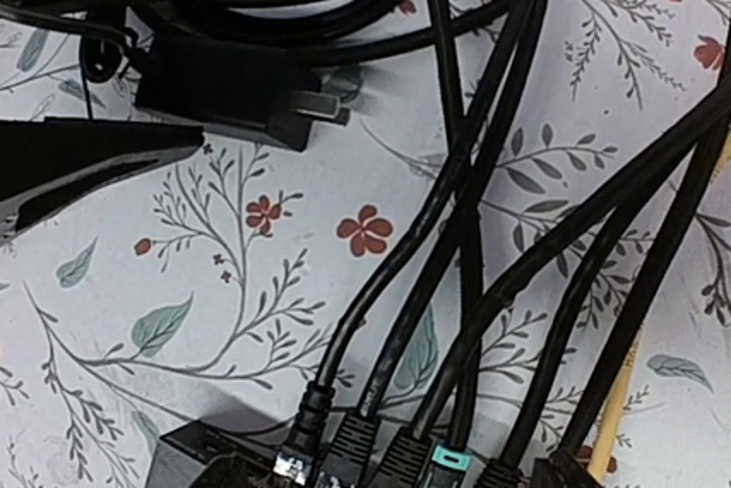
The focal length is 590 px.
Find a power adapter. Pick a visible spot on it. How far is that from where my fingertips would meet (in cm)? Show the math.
Where the fingertips would meet: at (390, 482), depth ≈ 9.3 cm
Power adapter: at (245, 91), depth ≈ 17.1 cm
Forward = object depth - fingertip depth = 17.1 - 9.3 = 7.8 cm
Right of the fingertips ≈ -4.3 cm
Down from the fingertips ≈ -8.0 cm
Straight-line distance = √(forward² + right² + down²) = √(7.8² + (-4.3)² + (-8.0)²) = 12.0 cm
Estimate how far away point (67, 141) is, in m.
0.128
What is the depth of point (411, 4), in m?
0.193
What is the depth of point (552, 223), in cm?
17.5
